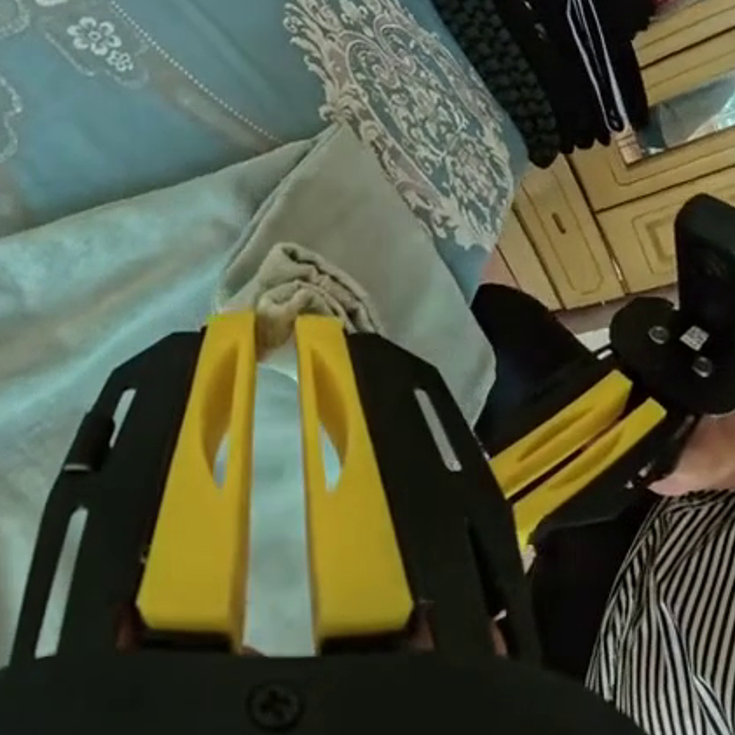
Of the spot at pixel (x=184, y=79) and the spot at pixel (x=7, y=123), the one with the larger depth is the spot at pixel (x=184, y=79).
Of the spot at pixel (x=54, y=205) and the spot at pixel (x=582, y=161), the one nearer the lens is the spot at pixel (x=54, y=205).
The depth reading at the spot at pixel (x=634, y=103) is 0.963 meters.
